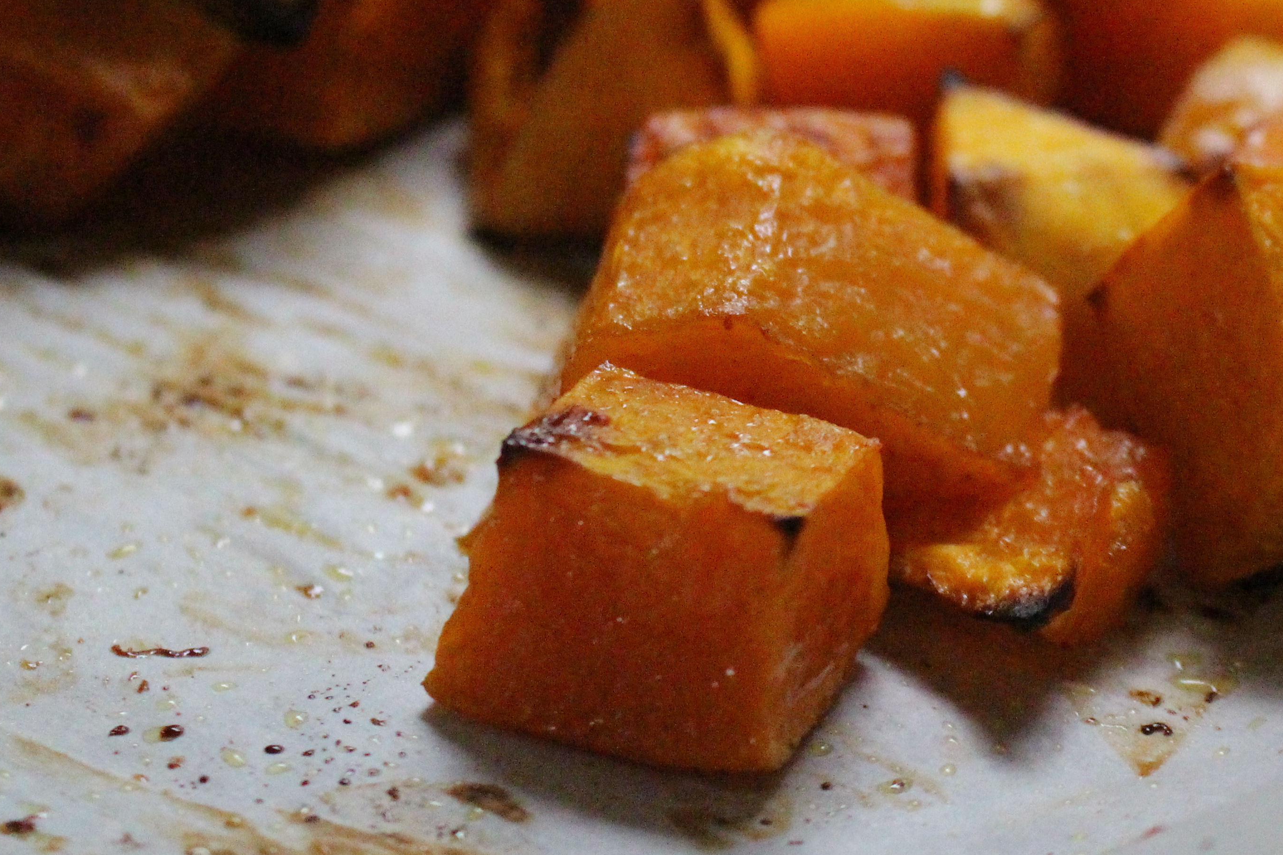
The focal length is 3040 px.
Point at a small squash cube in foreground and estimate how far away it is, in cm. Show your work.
Pixel: (670, 577)
Edges: (434, 650), (880, 513)
Span in the image = √((880 - 434)² + (650 - 513)²) = 467 px
Real span ≈ 2.5 cm
Depth = focal length × real span / span in the image = 3040 × 2.5 / 467 = 16.3 cm
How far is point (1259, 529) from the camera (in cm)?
17.9
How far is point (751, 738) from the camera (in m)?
0.164
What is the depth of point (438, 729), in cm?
16.6
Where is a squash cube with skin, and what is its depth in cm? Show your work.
Pixel: (826, 313)
Edges: (616, 225), (1046, 401)
Span in the image = √((1046 - 616)² + (401 - 225)²) = 465 px
Real span ≈ 2.7 cm
Depth = focal length × real span / span in the image = 3040 × 2.7 / 465 = 17.7 cm
